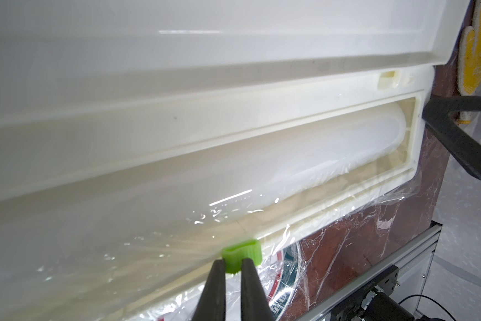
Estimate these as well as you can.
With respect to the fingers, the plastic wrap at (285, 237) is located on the right.
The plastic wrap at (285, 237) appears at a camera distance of 0.114 m.
